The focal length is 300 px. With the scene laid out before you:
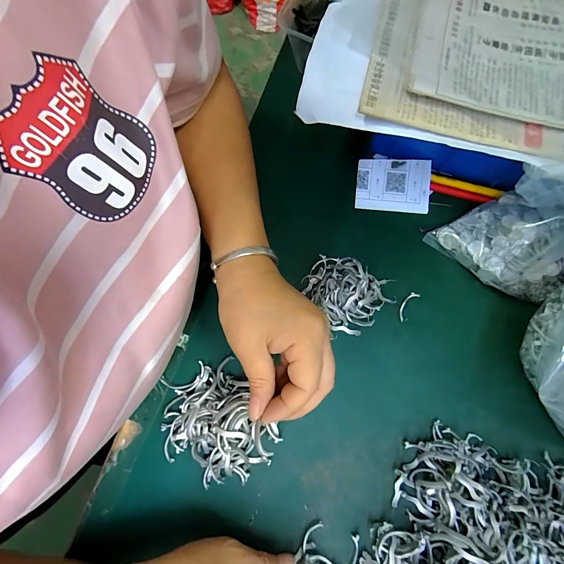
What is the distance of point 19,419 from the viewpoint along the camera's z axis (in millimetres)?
152

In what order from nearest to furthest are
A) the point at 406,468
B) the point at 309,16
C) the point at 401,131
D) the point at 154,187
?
1. the point at 154,187
2. the point at 401,131
3. the point at 406,468
4. the point at 309,16

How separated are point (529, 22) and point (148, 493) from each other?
51.5 centimetres

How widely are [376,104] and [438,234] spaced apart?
0.14 meters

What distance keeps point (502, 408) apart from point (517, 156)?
0.22 meters

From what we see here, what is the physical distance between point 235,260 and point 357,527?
0.821 ft

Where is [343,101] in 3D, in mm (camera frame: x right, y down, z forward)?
(53, -155, 262)

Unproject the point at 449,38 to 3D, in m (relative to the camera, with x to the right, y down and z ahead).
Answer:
(0.136, -0.197, 0.246)

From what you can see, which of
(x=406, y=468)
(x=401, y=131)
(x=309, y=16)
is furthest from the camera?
(x=309, y=16)

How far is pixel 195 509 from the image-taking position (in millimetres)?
264

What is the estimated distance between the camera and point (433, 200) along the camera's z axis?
1.067ft

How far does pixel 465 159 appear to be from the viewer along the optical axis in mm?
300

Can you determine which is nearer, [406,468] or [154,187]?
[154,187]

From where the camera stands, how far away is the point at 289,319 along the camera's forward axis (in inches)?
7.54

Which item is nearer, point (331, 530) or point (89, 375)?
point (89, 375)

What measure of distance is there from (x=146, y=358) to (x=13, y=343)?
85 millimetres

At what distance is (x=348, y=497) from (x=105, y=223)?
0.29 meters

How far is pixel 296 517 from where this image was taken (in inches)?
10.38

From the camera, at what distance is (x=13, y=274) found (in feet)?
0.44

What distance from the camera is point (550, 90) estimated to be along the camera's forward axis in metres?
0.23

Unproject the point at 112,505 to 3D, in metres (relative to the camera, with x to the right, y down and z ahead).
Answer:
(-0.146, 0.194, 0.264)

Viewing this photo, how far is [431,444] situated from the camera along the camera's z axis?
0.881 ft

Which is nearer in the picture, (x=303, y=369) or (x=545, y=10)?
(x=303, y=369)
